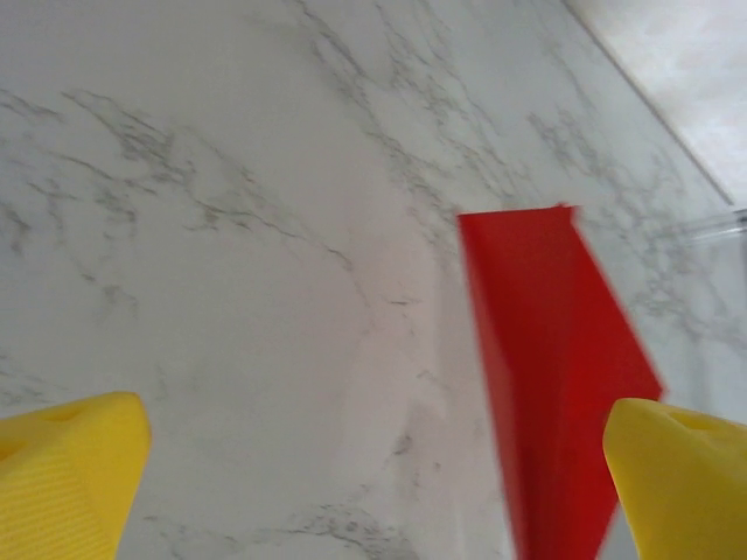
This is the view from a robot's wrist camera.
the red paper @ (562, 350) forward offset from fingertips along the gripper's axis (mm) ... 76
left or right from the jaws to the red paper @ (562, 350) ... right
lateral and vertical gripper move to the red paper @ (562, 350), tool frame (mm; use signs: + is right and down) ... 73, 42
